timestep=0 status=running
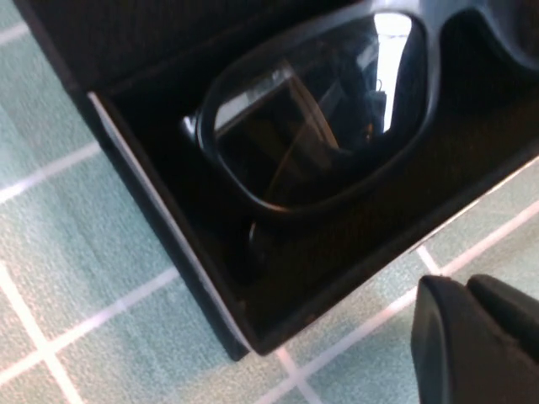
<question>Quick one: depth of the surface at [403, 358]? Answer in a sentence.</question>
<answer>The distance from the camera to the surface at [403, 358] is 5.1 inches.</answer>
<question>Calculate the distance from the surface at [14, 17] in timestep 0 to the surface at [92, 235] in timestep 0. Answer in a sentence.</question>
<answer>A straight line from the surface at [14, 17] in timestep 0 to the surface at [92, 235] in timestep 0 would be 2.5 inches long.</answer>
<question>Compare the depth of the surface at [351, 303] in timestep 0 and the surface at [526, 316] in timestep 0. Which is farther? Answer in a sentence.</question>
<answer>Of the surface at [351, 303] in timestep 0 and the surface at [526, 316] in timestep 0, the one sitting further away is the surface at [351, 303] in timestep 0.</answer>
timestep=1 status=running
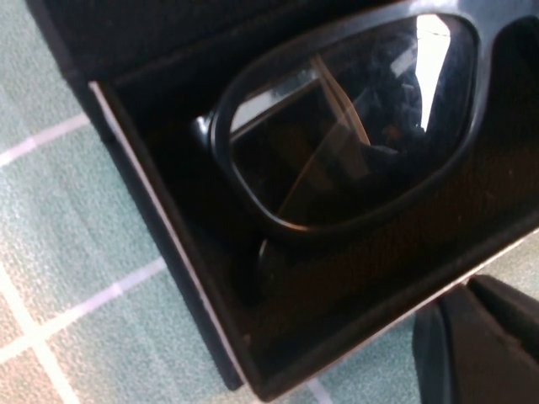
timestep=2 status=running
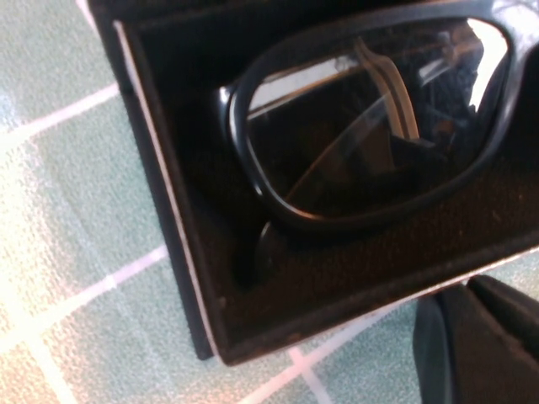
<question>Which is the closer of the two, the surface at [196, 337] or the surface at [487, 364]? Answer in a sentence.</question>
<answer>Weighing the surface at [196, 337] against the surface at [487, 364] for camera distance, the nearer is the surface at [487, 364].</answer>
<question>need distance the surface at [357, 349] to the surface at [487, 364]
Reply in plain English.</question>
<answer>Straight-line distance, the surface at [357, 349] to the surface at [487, 364]: 1.7 inches.</answer>
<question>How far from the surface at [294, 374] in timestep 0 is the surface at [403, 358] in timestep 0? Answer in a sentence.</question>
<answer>The actual distance between the surface at [403, 358] in timestep 0 and the surface at [294, 374] in timestep 0 is close to 1.1 inches.</answer>
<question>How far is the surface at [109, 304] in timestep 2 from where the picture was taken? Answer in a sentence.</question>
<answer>The z-distance from the camera to the surface at [109, 304] in timestep 2 is 4.5 inches.</answer>
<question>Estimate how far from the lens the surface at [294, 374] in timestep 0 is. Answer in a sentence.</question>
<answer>As far as I can tell, the surface at [294, 374] in timestep 0 is 5.0 inches from the camera.</answer>
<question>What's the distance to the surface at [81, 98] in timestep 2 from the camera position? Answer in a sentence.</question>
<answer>The picture puts the surface at [81, 98] in timestep 2 at a depth of 4.7 inches.</answer>
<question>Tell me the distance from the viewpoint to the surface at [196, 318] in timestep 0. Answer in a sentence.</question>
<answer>The camera depth at the surface at [196, 318] in timestep 0 is 5.0 inches.</answer>
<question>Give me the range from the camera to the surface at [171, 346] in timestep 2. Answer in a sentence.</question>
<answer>As far as I can tell, the surface at [171, 346] in timestep 2 is 4.5 inches from the camera.</answer>
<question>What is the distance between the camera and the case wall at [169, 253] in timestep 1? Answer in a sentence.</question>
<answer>The distance between the lens and the case wall at [169, 253] in timestep 1 is 4.6 inches.</answer>
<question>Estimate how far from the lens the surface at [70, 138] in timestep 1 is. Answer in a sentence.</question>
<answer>The surface at [70, 138] in timestep 1 appears at a camera distance of 4.8 inches.</answer>
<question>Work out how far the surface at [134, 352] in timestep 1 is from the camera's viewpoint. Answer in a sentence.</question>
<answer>The estimated depth of the surface at [134, 352] in timestep 1 from the camera is 4.5 inches.</answer>
